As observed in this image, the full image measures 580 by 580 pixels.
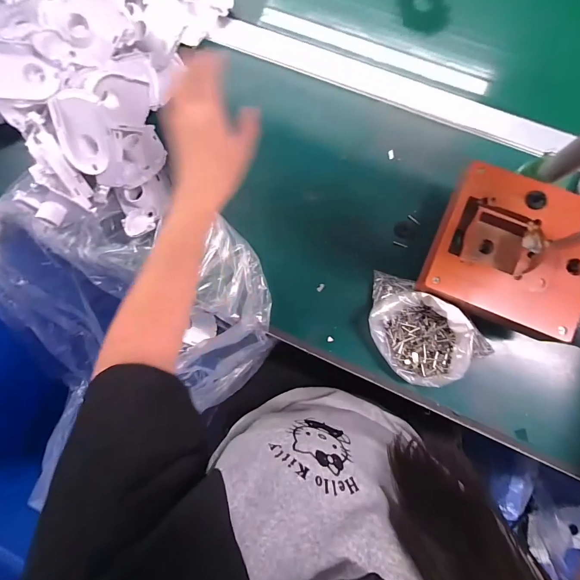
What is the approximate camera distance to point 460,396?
404 millimetres

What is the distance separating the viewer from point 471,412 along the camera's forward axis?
0.40 metres

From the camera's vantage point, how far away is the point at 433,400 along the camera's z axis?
15.88 inches

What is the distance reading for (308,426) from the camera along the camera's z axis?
32.7cm

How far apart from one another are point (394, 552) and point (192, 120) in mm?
397

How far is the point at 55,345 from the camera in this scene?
27.62 inches

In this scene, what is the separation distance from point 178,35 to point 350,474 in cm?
56.5

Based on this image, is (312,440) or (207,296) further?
(207,296)

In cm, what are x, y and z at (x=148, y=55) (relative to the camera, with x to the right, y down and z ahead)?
(-18.6, -30.9, 44.2)

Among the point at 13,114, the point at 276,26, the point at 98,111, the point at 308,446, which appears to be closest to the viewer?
the point at 308,446

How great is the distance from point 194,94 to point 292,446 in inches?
12.99

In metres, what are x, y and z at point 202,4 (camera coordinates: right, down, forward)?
(-0.121, -0.397, 0.468)

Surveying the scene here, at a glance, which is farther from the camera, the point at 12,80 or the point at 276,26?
the point at 276,26

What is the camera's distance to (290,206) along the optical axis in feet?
1.48

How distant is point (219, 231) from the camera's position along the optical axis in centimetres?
44.0

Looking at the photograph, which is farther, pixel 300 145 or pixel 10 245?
pixel 10 245

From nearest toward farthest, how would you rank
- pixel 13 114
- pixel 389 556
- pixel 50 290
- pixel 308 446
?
pixel 389 556, pixel 308 446, pixel 13 114, pixel 50 290

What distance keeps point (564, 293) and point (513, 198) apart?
11.0cm

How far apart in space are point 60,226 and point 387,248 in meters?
0.43

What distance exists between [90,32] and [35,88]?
9.6 cm

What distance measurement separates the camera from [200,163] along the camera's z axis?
0.34 meters

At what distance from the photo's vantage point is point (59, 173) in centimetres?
40.4

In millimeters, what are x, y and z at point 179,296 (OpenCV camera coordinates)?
(-124, 7, 376)
